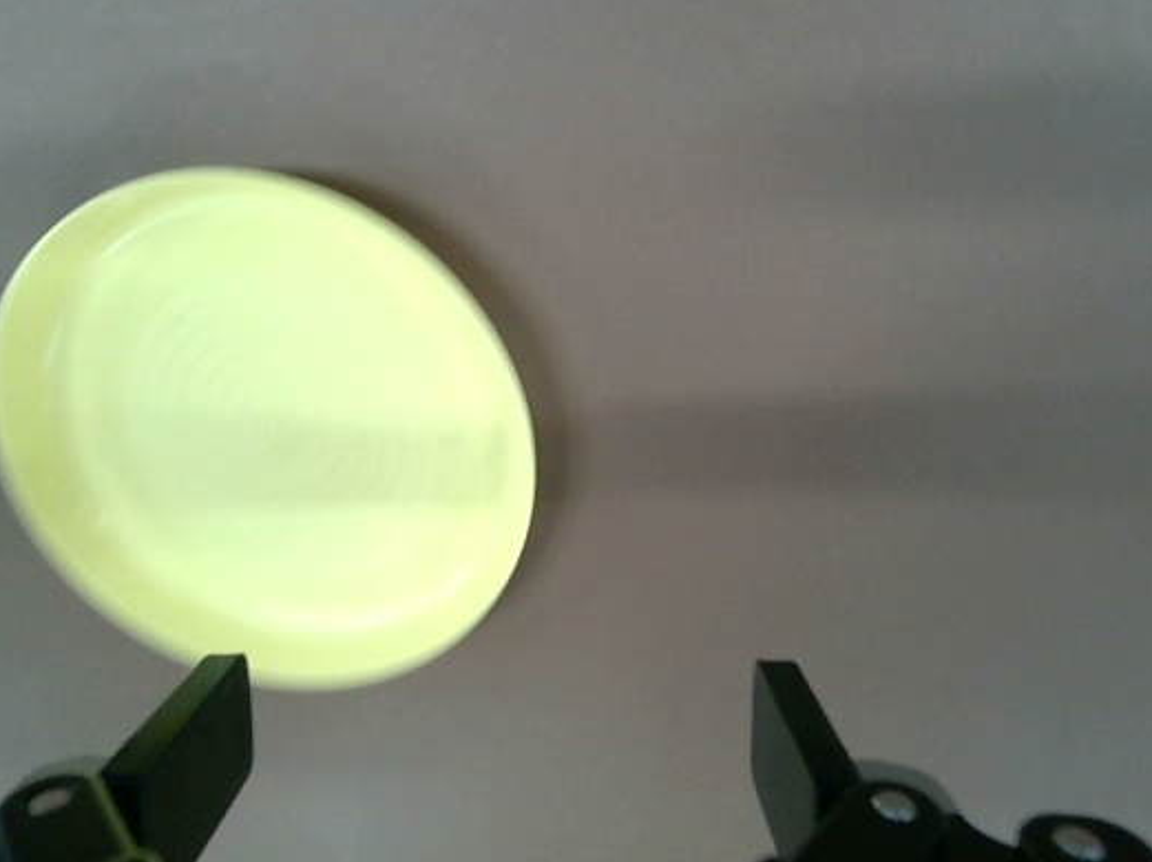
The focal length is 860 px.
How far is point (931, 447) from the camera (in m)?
0.268
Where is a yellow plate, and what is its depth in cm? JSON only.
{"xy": [259, 427], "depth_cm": 29.1}
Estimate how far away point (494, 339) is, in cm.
25.3
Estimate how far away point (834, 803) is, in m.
0.110
